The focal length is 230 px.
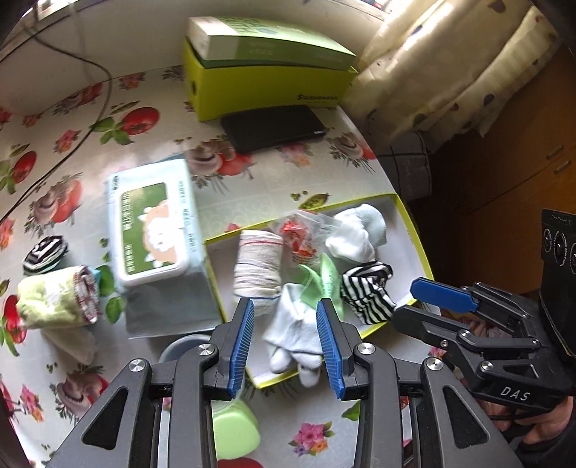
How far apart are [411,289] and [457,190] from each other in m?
0.86

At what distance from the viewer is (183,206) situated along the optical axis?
192 millimetres

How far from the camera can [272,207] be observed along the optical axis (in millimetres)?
290

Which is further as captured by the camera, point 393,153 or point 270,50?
point 393,153

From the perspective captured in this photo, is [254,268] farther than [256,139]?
No

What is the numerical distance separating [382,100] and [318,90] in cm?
14.4

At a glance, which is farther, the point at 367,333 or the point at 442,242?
the point at 442,242

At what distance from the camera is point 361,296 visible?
0.24m

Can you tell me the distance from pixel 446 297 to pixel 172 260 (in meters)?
0.22

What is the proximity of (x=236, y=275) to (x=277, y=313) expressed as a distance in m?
0.05

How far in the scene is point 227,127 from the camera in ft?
1.01

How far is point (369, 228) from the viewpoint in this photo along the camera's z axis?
0.28 metres

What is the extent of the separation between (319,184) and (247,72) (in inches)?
7.56

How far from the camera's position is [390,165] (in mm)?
630

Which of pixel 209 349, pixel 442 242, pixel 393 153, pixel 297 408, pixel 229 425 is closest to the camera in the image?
pixel 209 349

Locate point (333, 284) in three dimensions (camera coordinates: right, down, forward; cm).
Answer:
(4.9, 5.3, 24.0)

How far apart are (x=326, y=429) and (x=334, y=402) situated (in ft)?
0.13

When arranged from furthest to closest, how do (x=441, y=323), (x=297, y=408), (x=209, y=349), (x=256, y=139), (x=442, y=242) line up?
(x=442, y=242)
(x=256, y=139)
(x=297, y=408)
(x=441, y=323)
(x=209, y=349)

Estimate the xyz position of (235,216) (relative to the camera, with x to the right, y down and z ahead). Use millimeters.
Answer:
(-62, -21, 271)

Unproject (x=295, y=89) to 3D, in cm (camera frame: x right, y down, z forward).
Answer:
(1.3, -23.9, 32.9)

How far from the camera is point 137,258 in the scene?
159 millimetres

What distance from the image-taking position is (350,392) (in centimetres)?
6.3

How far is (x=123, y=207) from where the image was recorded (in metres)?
0.17
